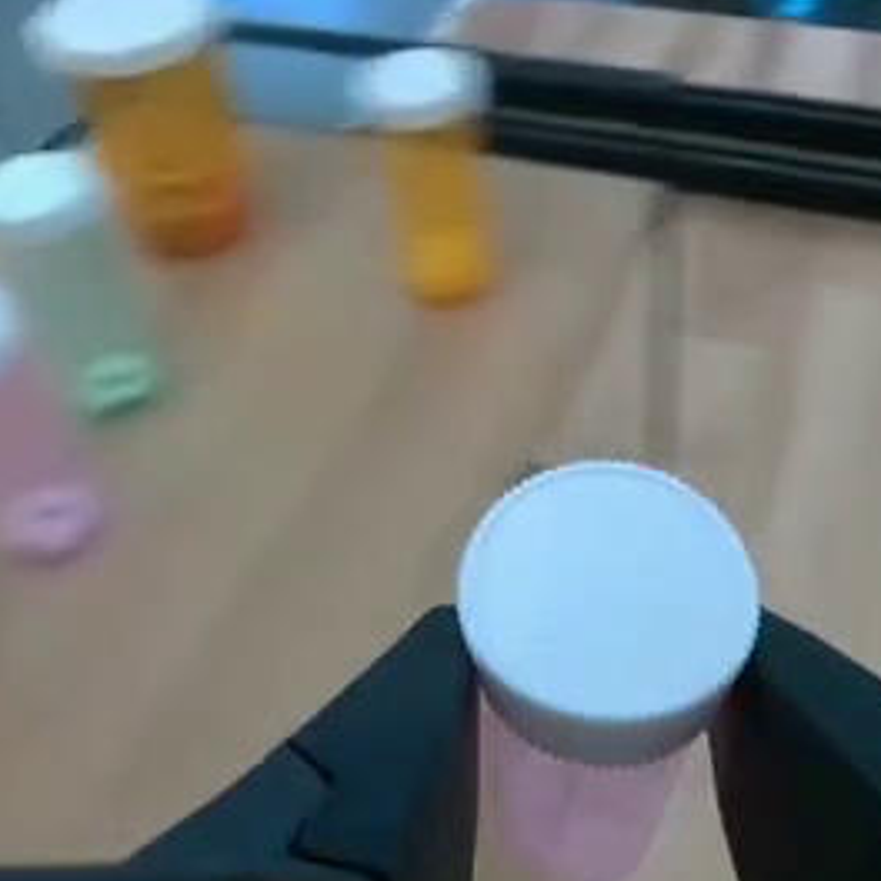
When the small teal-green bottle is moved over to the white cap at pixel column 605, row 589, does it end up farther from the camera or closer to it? closer
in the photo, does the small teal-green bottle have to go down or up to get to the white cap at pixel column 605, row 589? down
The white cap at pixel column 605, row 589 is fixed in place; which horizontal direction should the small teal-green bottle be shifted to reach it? right
